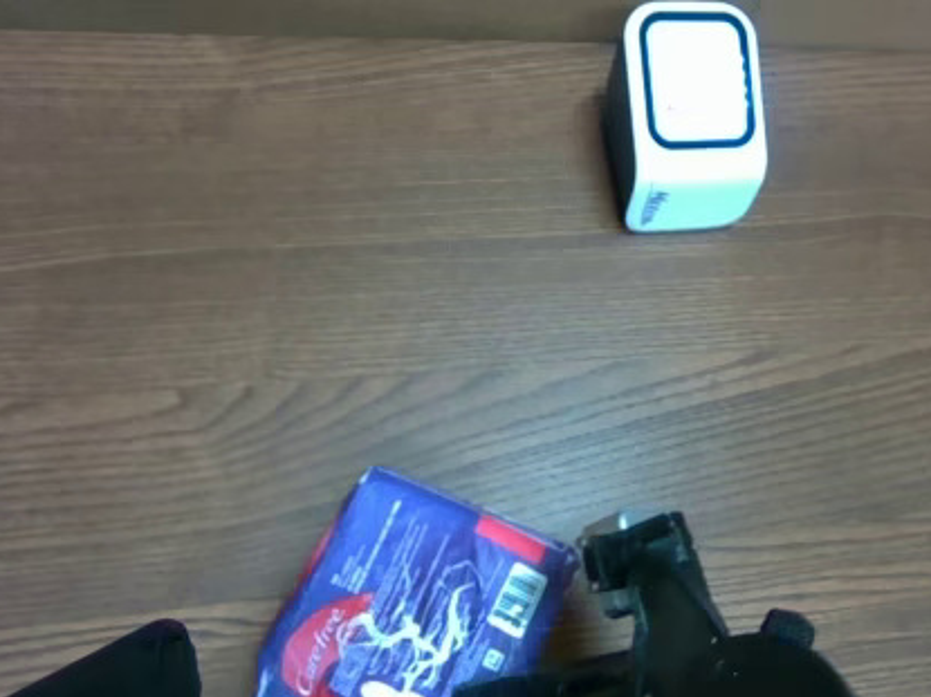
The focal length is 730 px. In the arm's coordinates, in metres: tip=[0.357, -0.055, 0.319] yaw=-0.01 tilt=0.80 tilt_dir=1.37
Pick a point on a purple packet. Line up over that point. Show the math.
Purple packet: pixel (420, 608)
Spot straight below the gripper: (450, 654)
Gap right in the picture ~ -0.017 m
Gap up in the picture ~ 0.020 m
Picture right, in the arm's axes = (cos(yaw), sin(yaw)) = (cos(-0.01), sin(-0.01)) = (1.000, -0.010)
Picture up, in the arm's axes = (-sin(yaw), cos(yaw)) = (0.010, 1.000)
Move = gap right * picture right + gap up * picture up = -0.017 * (1.000, -0.010) + 0.020 * (0.010, 1.000) = (-0.017, 0.020) m
Goal = tip + move = (0.357, -0.055) + (-0.017, 0.020) = (0.340, -0.035) m
Length of the move = sqrt((-0.017)**2 + 0.020**2) = 0.026 m
Lined up already (within 0.02 m)? 0.026 >= 0.02, so no
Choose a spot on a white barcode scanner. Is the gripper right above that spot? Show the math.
White barcode scanner: pixel (685, 133)
Spot straight below the gripper: (450, 654)
Gap right in the picture ~ 0.122 m
Gap up in the picture ~ 0.306 m
Picture right, in the arm's axes = (cos(yaw), sin(yaw)) = (cos(-0.01), sin(-0.01)) = (1.000, -0.010)
Picture up, in the arm's axes = (-sin(yaw), cos(yaw)) = (0.010, 1.000)
Move = gap right * picture right + gap up * picture up = 0.122 * (1.000, -0.010) + 0.306 * (0.010, 1.000) = (0.125, 0.305) m
Goal = tip + move = (0.357, -0.055) + (0.125, 0.305) = (0.482, 0.250) m
Length of the move = sqrt(0.125**2 + 0.305**2) = 0.330 m
Lined up (within 0.02 m)? 0.330 >= 0.02, so no
